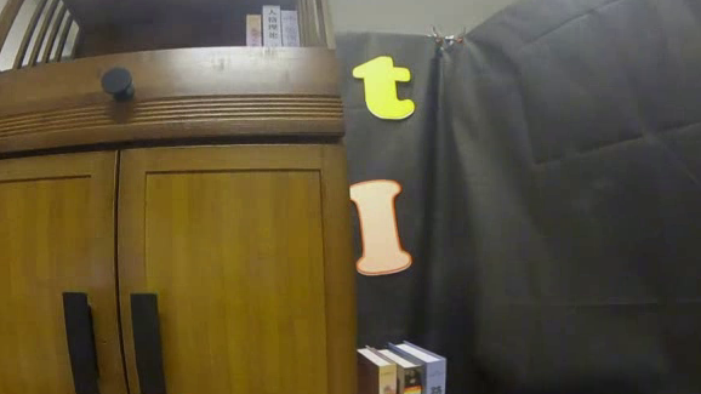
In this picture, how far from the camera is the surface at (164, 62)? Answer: 17.6 in
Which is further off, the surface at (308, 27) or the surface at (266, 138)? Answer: the surface at (308, 27)
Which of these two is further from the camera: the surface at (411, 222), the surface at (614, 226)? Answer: the surface at (411, 222)
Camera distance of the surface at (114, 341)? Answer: 14.1 in
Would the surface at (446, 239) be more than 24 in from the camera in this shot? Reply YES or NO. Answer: YES
